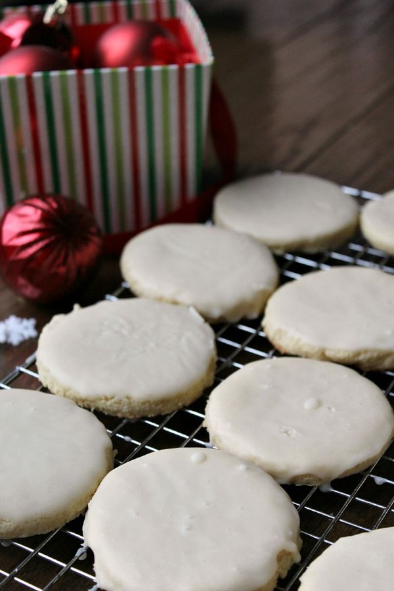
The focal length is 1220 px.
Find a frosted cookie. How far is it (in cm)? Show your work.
Pixel: (127, 356)
Opposite edges: (37, 356), (215, 357)
Apparent size = √((215 − 37)² + (357 − 356)²) = 178 px
Physical size ≈ 7.5 cm
Depth = focal length × physical size ÷ apparent size = 1220 × 7.5 ÷ 178 = 51.4 cm
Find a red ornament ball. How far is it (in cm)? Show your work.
Pixel: (133, 45)
Opposite edges: (94, 51), (175, 38)
Apparent size = √((175 − 94)² + (51 − 38)²) = 82 px
Physical size ≈ 4.1 cm
Depth = focal length × physical size ÷ apparent size = 1220 × 4.1 ÷ 82 = 61.0 cm
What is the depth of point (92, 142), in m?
0.592
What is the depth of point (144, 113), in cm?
58.8
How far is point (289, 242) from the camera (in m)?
0.592
